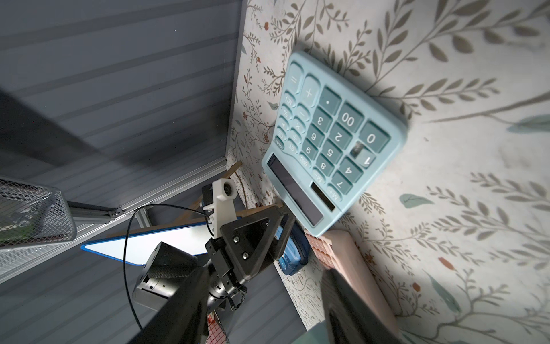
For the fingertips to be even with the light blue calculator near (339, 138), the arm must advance 8.6 cm.
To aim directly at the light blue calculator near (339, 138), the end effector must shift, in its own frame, up.
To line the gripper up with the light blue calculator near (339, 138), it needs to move 5.7 cm to the right.
